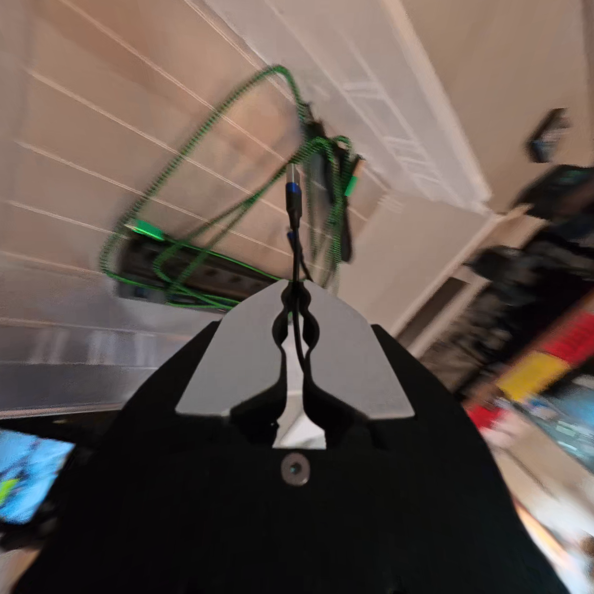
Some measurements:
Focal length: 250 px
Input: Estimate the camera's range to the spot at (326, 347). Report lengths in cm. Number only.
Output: 8.6
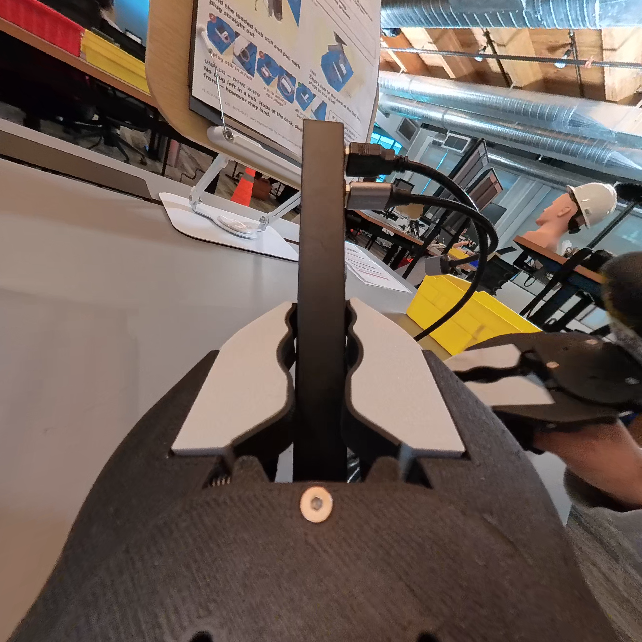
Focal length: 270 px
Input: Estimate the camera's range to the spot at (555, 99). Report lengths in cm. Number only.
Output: 377.7
